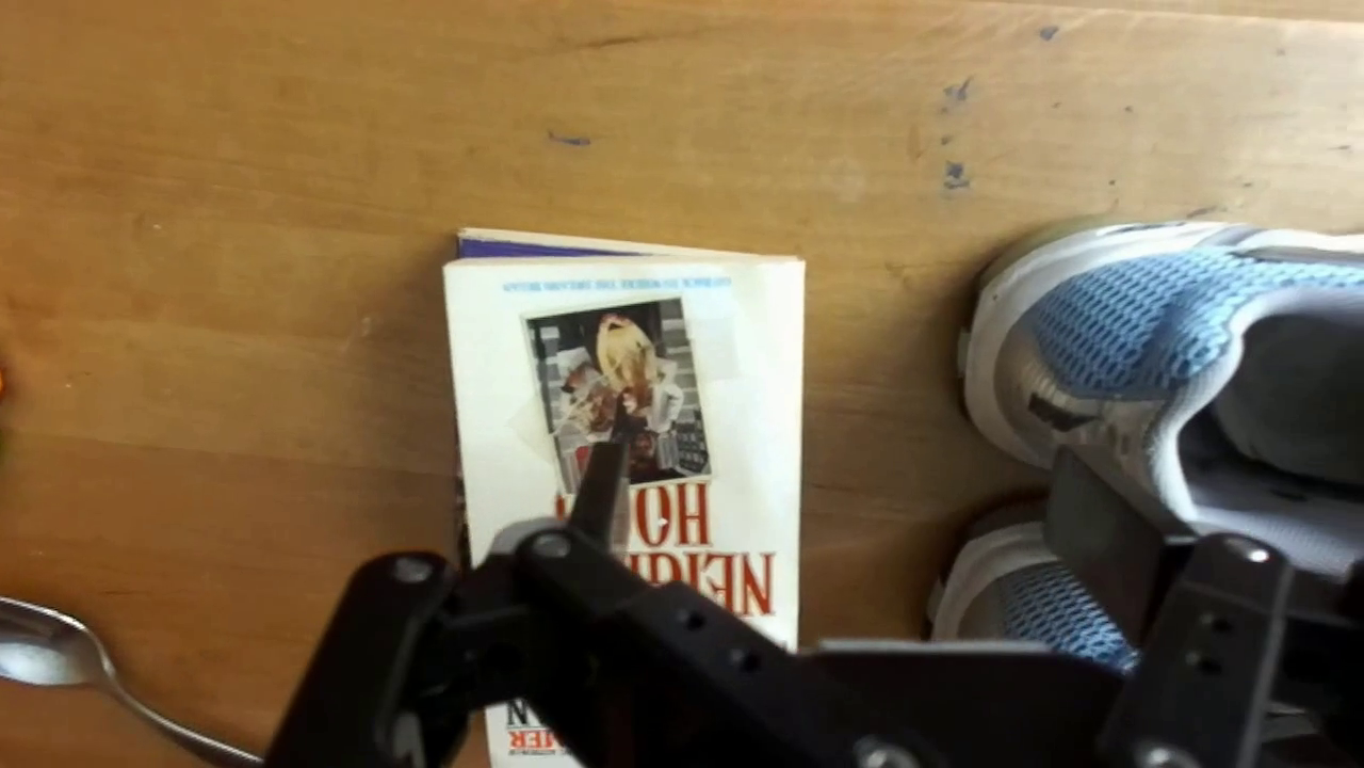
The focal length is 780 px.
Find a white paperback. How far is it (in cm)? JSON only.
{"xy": [627, 342], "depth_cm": 23.3}
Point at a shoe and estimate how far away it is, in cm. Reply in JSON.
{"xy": [1163, 348], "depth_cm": 18.2}
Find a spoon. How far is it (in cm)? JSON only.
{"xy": [54, 654], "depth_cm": 31.7}
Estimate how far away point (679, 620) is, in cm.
9.2
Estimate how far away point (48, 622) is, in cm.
31.3
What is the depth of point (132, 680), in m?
0.332
